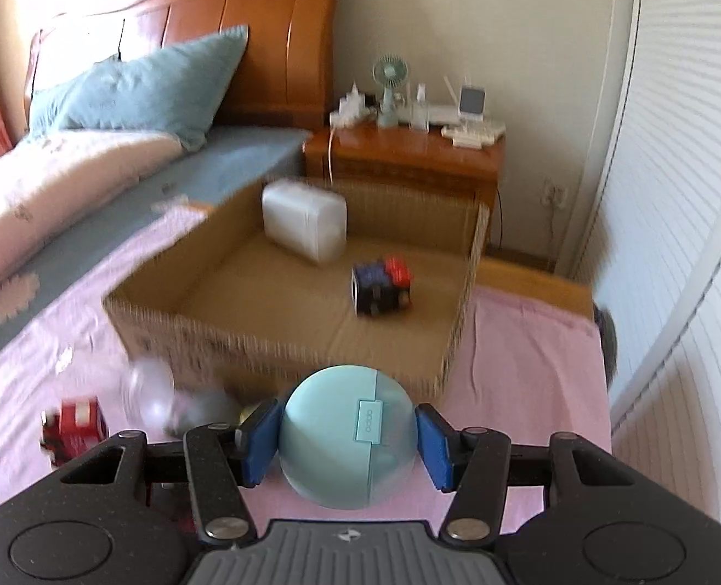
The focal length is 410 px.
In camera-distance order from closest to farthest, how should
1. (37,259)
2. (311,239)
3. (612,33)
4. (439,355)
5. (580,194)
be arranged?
(439,355)
(311,239)
(37,259)
(612,33)
(580,194)

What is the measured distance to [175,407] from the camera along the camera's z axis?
0.280m

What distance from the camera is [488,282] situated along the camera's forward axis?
408 mm

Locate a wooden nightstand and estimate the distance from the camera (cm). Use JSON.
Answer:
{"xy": [406, 153], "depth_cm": 89.9}

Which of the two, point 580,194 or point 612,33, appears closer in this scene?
point 612,33

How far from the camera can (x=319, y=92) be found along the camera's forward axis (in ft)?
3.423

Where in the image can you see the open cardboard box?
(274,345)

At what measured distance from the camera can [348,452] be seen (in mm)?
113

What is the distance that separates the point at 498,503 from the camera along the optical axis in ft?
0.203

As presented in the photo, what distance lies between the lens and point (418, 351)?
30.5cm

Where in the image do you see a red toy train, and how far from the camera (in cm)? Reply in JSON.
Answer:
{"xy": [74, 422], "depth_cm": 20.8}

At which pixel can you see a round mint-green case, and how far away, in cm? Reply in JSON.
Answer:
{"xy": [346, 436], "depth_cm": 11.5}

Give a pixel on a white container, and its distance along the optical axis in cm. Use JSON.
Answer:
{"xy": [305, 228], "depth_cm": 38.8}

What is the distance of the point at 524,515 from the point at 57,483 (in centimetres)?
25.0

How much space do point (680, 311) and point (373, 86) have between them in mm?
1050

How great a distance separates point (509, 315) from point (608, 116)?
3.258 feet

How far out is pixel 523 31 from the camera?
3.039 ft

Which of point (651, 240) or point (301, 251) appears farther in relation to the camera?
point (651, 240)

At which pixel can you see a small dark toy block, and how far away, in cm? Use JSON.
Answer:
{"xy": [382, 287], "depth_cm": 32.3}

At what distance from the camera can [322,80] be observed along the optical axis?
103.0 centimetres

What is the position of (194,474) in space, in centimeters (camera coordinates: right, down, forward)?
(-3.2, 3.5, 6.8)

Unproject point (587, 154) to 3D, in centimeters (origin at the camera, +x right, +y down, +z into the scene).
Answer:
(69.7, -43.4, 106.7)

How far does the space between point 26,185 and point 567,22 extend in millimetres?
1406
